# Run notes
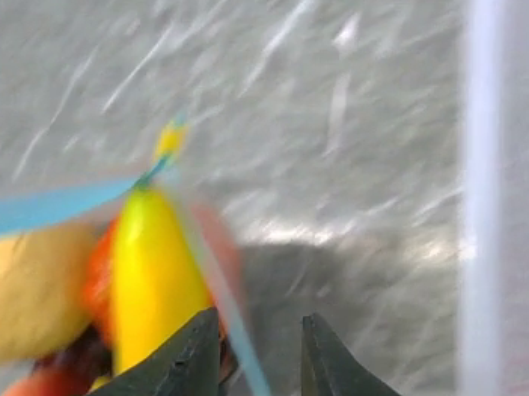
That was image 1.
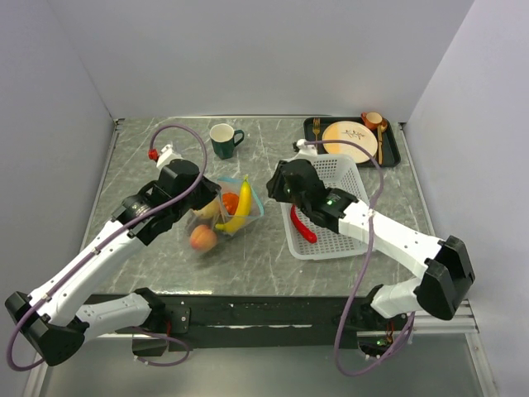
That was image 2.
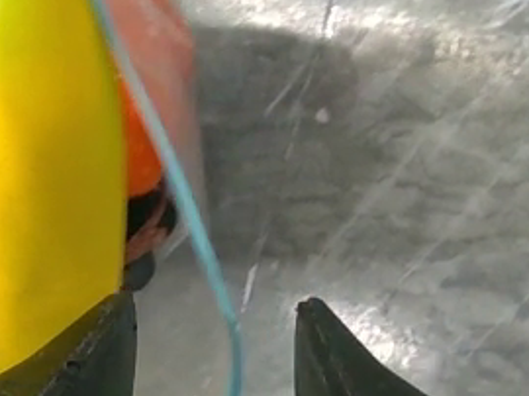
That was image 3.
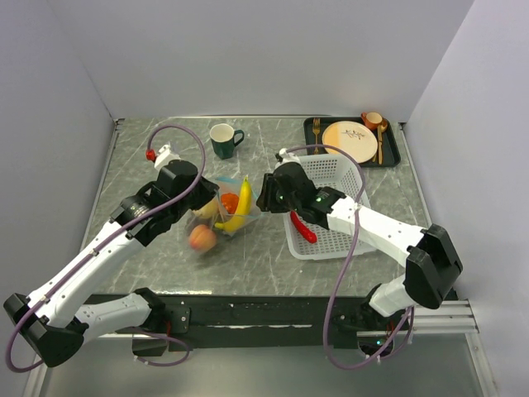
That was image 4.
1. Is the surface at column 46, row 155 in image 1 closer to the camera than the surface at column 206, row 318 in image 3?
nope
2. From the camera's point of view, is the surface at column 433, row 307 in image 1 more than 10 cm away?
yep
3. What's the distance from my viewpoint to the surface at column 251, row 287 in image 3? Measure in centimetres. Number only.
31.1
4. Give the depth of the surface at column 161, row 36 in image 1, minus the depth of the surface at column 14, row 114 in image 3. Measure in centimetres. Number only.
31.5
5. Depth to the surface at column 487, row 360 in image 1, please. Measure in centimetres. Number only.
20.9
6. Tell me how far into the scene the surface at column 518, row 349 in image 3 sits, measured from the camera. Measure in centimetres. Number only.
27.2
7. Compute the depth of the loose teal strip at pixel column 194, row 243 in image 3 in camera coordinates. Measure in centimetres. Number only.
30.1
